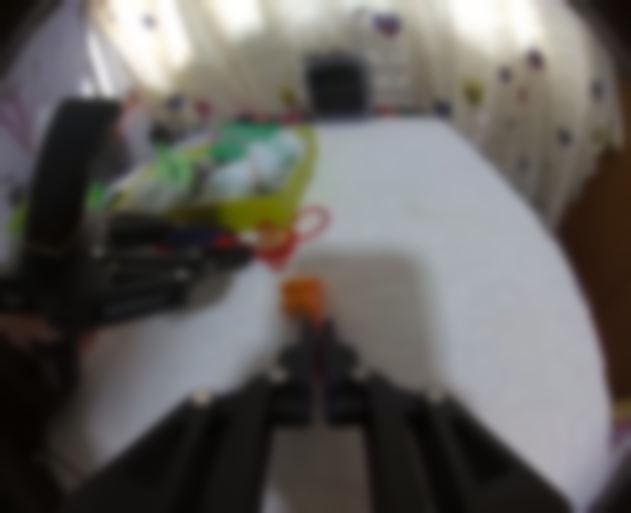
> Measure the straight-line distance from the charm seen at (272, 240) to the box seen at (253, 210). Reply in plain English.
The distance of the charm seen at (272, 240) from the box seen at (253, 210) is about 2.8 cm.
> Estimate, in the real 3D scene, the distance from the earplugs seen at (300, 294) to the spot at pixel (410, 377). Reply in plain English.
Measured point to point, the earplugs seen at (300, 294) and the spot at pixel (410, 377) are 7.6 cm apart.
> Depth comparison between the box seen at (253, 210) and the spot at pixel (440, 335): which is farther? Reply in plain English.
Measured from the camera, the farther of the box seen at (253, 210) and the spot at pixel (440, 335) is the box seen at (253, 210).
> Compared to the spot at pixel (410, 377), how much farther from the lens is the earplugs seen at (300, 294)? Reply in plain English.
From the viewpoint, the earplugs seen at (300, 294) is farther than the spot at pixel (410, 377) by approximately 3.2 cm.
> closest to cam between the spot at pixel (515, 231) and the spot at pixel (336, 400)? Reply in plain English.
Of the spot at pixel (515, 231) and the spot at pixel (336, 400), nearest the camera position is the spot at pixel (336, 400).
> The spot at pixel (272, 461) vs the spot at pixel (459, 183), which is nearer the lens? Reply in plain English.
Out of the spot at pixel (272, 461) and the spot at pixel (459, 183), closest to the camera is the spot at pixel (272, 461).
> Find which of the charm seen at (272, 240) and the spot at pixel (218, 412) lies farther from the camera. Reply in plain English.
From the camera's viewpoint, the farther of the charm seen at (272, 240) and the spot at pixel (218, 412) is the charm seen at (272, 240).
